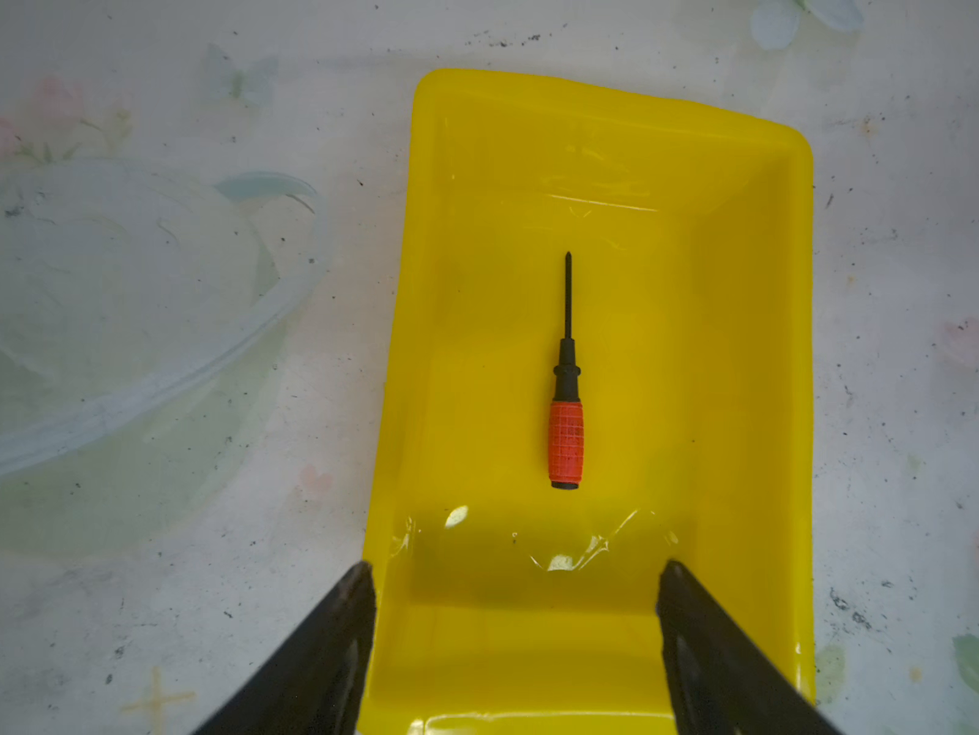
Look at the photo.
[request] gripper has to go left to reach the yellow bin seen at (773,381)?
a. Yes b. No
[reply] b.
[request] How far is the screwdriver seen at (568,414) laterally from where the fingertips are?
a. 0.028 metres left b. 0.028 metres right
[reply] b.
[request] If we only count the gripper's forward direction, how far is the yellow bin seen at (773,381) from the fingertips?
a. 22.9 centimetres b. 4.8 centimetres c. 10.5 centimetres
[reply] c.
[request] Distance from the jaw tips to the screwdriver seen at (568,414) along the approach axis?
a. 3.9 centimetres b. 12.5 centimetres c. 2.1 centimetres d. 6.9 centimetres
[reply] b.
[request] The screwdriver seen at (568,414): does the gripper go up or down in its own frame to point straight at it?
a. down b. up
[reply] a.
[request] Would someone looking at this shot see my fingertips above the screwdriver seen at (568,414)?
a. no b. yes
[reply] a.
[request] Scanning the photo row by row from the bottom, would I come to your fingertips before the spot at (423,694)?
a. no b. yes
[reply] a.
